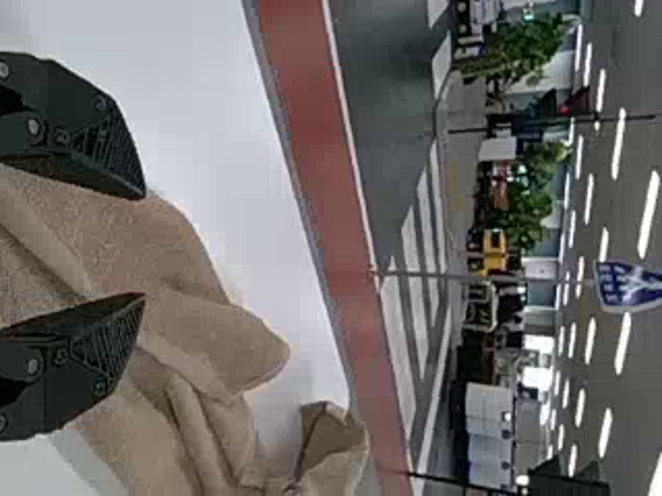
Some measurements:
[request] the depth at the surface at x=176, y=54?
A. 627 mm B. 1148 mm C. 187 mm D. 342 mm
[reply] D. 342 mm
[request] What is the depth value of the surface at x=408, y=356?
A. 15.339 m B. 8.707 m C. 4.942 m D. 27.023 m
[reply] C. 4.942 m
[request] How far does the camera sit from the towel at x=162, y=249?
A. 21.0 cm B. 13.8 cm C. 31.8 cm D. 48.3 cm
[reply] C. 31.8 cm
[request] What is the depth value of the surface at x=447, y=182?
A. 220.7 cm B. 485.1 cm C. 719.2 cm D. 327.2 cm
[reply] C. 719.2 cm
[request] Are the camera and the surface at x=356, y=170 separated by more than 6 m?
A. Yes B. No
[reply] B. No
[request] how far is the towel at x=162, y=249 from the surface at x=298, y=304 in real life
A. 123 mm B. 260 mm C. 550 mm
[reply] B. 260 mm
